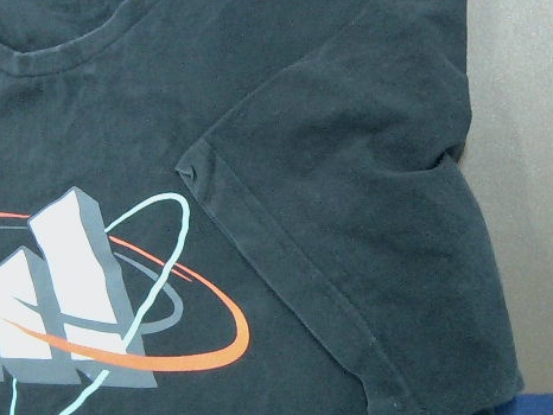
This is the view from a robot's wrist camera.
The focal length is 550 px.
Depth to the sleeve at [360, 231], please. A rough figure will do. 0.26 metres or so.
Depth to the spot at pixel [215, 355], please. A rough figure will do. 0.29 metres or so.
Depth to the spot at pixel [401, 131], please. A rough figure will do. 0.26 metres or so.
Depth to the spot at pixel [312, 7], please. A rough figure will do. 0.31 metres or so.
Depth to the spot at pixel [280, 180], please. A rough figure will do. 0.29 metres or so.
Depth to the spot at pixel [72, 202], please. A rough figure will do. 0.34 metres or so.
